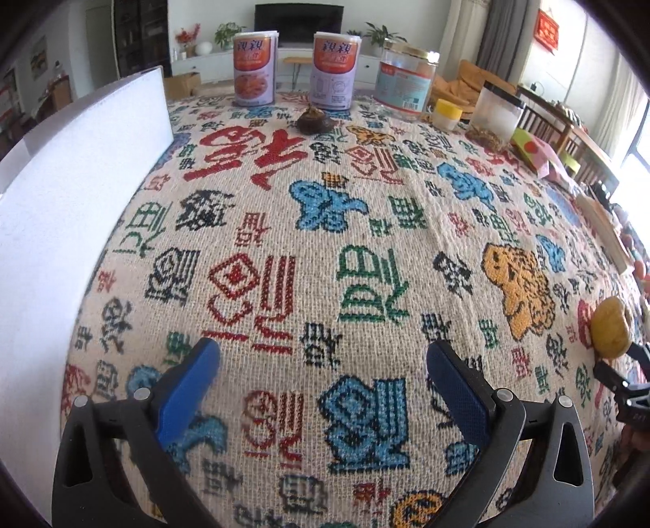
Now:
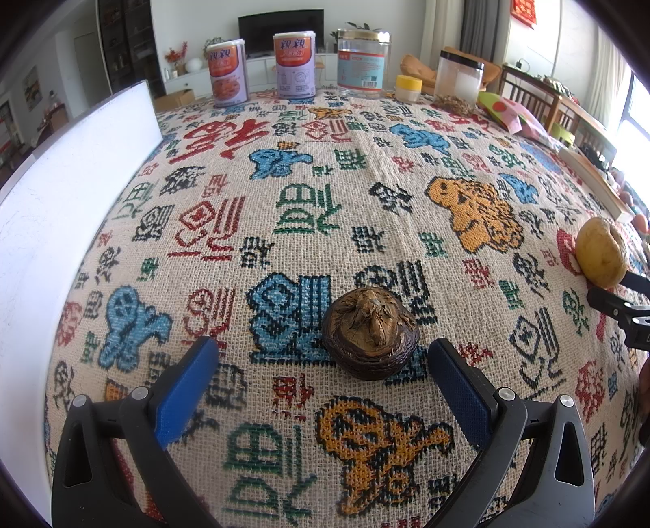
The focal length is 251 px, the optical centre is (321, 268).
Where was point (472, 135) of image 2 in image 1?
[508, 180]
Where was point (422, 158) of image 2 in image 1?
[474, 216]
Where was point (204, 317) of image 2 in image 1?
[269, 427]
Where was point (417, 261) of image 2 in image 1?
[479, 356]
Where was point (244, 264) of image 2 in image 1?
[309, 362]
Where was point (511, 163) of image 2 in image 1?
[543, 219]
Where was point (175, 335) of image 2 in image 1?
[235, 445]
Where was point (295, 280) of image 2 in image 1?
[371, 385]
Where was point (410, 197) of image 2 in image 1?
[470, 273]
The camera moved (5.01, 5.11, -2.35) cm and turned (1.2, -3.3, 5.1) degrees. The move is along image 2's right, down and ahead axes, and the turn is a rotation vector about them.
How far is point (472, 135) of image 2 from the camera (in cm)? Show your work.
In image 1: (508, 180)
Lens distortion: too large to triangulate
Estimated depth ~ 28.0 cm
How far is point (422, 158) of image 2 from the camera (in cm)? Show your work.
In image 1: (474, 216)
Lens distortion: too large to triangulate
Estimated depth ~ 21.8 cm
